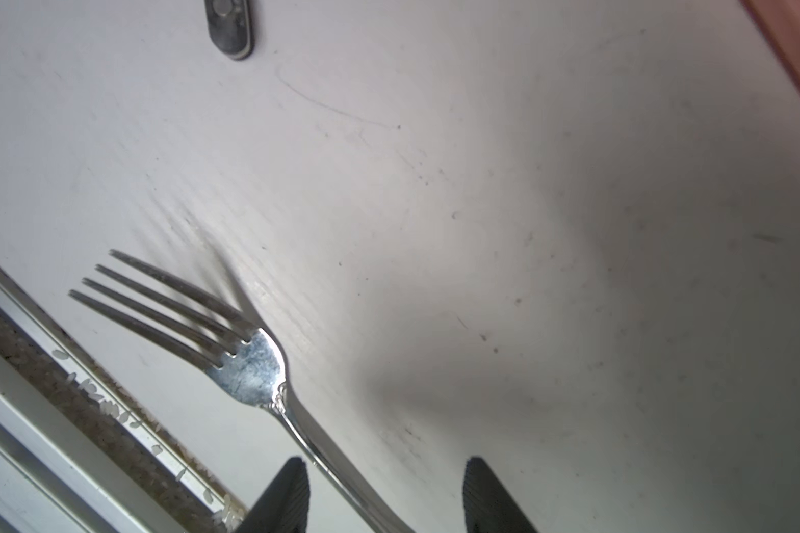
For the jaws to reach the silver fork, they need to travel 2.1 inches left, 0.3 inches up and 1.5 inches forward.
